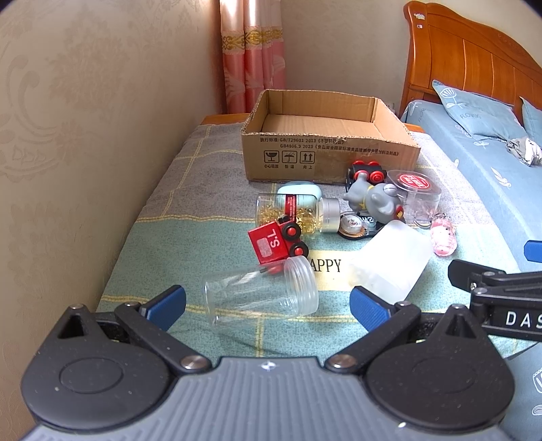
viewer distance to the table near column 142, row 237: 30.1 cm
camera range to pixel column 168, row 182: 38.3 cm
the cardboard box near column 325, row 149 camera depth: 31.5 cm
true distance pixel column 431, row 224 to the table near column 142, row 237: 38.8 cm
depth to pixel column 315, row 315: 22.3 cm
Euclidean pixel column 168, row 182–the cardboard box near column 325, row 149: 24.7 cm
nearer the camera, pixel column 251, row 123 or pixel column 431, row 224: pixel column 431, row 224
true distance pixel column 315, row 315 to pixel column 163, row 274: 16.7 cm
